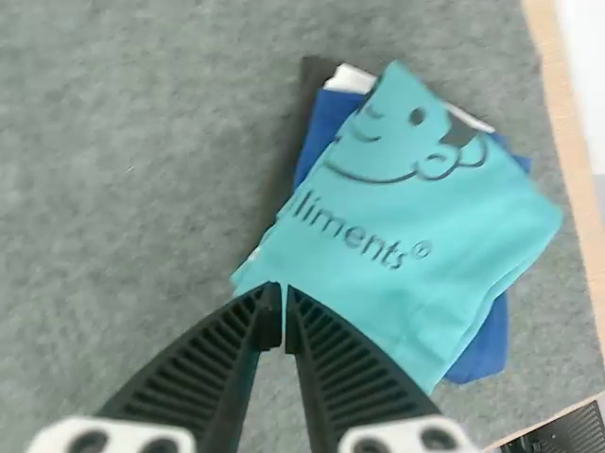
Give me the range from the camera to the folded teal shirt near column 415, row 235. 26.0cm or so.
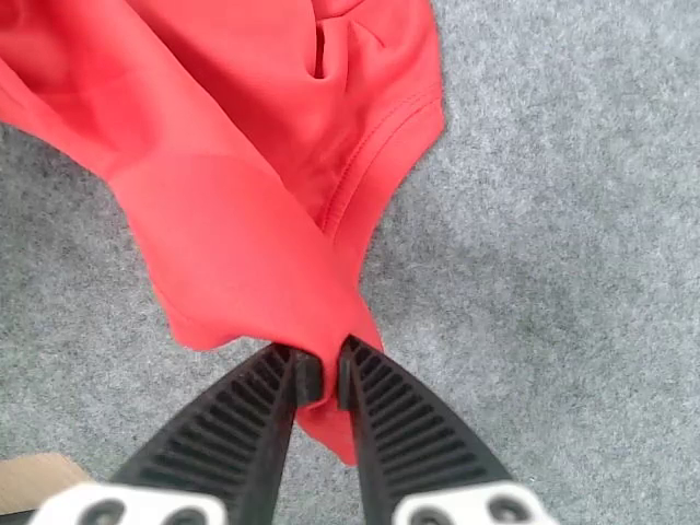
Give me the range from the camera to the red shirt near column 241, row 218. 14.4cm or so.
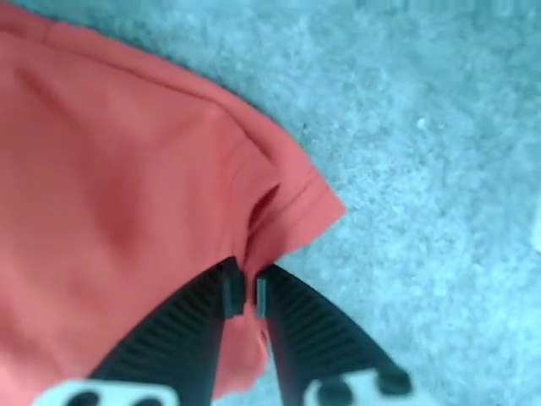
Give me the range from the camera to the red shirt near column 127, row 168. 12.3cm or so.
